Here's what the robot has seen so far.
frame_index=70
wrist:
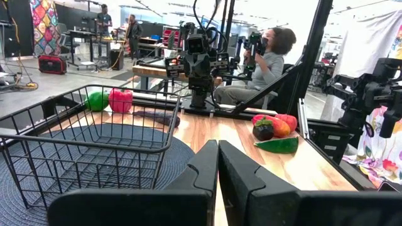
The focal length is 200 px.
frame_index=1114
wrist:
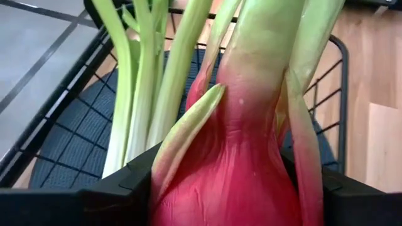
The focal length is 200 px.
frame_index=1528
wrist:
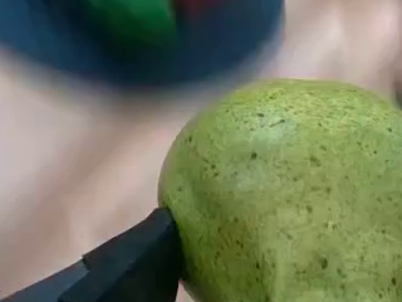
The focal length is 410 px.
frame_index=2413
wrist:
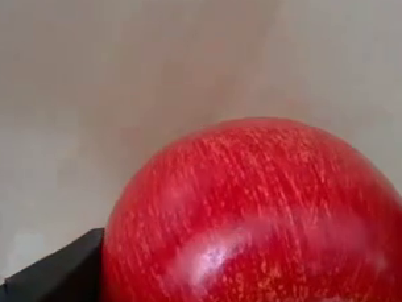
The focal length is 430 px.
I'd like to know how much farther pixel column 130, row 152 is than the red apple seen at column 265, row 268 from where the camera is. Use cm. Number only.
7.2
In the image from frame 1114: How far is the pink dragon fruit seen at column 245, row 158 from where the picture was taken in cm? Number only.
7.1
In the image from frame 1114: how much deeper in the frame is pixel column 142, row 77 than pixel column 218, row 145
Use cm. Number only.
11.5
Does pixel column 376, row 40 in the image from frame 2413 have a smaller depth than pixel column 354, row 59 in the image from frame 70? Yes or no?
Yes
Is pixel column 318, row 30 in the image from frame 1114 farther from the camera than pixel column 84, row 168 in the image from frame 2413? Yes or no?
No
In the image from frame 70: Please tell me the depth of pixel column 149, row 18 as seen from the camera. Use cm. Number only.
446.2
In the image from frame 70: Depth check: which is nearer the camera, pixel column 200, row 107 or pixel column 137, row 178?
pixel column 137, row 178
